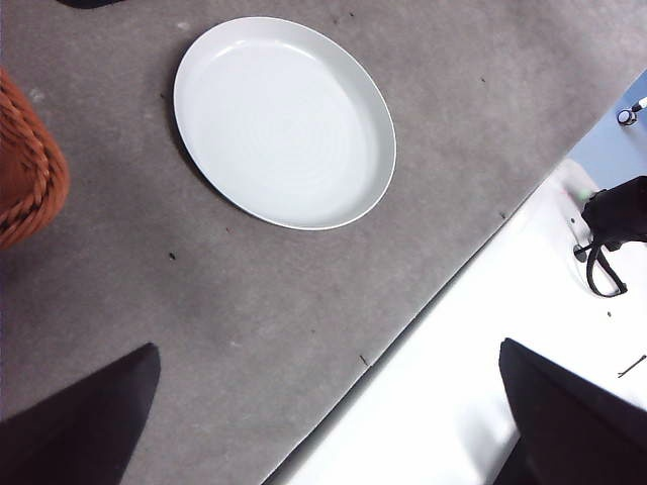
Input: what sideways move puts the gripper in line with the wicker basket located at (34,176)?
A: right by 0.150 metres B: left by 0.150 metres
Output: B
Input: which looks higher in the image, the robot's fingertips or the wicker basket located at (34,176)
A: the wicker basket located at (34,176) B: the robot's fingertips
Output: A
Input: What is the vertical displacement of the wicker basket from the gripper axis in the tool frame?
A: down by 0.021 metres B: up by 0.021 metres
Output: B
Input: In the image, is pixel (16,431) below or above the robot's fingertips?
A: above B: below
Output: B
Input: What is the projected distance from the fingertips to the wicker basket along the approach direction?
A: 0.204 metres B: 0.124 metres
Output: B
